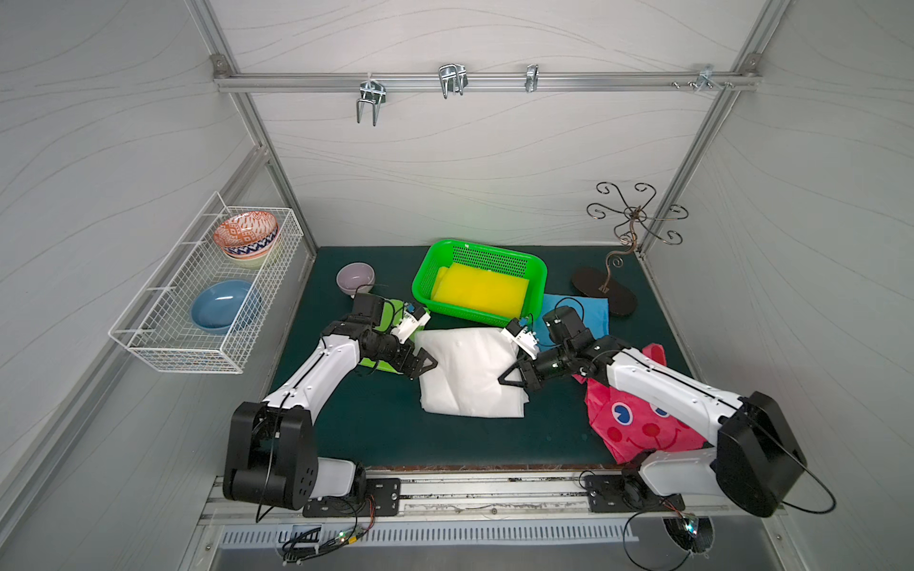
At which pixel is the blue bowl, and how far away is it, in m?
(215, 308), 0.671 m
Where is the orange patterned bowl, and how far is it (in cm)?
(249, 234), 75.0 cm
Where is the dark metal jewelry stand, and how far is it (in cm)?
(610, 291), 109.7 cm
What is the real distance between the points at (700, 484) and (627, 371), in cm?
19.1
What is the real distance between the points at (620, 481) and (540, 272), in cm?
56.3
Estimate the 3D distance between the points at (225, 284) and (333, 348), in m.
0.282
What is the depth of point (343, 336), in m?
0.610
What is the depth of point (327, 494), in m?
0.577
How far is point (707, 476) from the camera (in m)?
0.503
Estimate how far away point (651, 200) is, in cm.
89.8
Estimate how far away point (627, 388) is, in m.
0.575
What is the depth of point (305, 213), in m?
1.145
